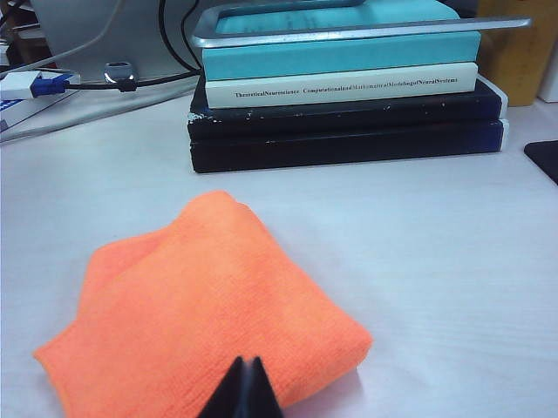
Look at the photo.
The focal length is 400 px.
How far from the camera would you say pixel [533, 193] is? approx. 32.7 cm
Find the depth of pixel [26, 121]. approx. 49.4 cm
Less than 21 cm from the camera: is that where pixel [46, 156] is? no
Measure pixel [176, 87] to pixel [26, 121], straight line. approx. 18.9 cm
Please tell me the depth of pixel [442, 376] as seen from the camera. approx. 21.1 cm
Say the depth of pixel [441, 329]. approx. 23.2 cm
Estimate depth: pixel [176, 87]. approx. 55.0 cm
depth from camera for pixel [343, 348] approx. 18.7 cm
